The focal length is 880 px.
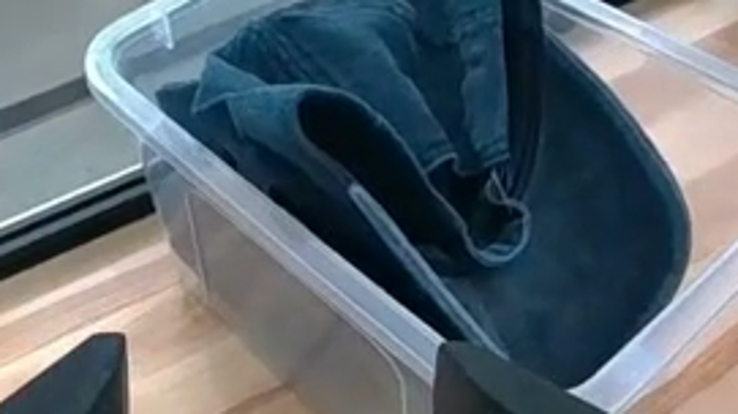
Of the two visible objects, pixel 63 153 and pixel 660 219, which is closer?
pixel 660 219

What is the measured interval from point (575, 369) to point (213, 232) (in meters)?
0.16

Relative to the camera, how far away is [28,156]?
1.72m

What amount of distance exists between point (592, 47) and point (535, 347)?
131 mm

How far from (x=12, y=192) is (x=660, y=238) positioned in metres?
1.50

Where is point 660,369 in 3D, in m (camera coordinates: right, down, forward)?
(0.086, 0.049, 0.283)

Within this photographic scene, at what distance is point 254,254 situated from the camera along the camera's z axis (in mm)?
360

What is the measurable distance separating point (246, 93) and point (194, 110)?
31mm

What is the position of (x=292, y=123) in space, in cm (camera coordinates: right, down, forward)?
(-2.7, -2.8, 30.0)

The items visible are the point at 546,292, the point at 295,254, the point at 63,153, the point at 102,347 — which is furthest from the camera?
the point at 63,153

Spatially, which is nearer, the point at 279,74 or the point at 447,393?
the point at 447,393

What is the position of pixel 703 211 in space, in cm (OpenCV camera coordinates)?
(13.6, 0.2, 39.5)

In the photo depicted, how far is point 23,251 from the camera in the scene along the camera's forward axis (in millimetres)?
464

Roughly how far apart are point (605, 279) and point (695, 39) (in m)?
0.30

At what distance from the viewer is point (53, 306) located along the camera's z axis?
17.92 inches

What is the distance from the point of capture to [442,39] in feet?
1.35

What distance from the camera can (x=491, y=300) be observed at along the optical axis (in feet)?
1.21

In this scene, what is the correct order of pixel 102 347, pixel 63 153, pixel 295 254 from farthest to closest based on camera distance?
pixel 63 153 > pixel 295 254 > pixel 102 347

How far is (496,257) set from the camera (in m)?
0.37

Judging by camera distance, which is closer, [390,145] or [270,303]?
[390,145]

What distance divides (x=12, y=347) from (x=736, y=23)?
1.696ft

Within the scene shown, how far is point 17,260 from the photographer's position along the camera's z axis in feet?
1.53

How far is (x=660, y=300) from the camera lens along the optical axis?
38.9cm
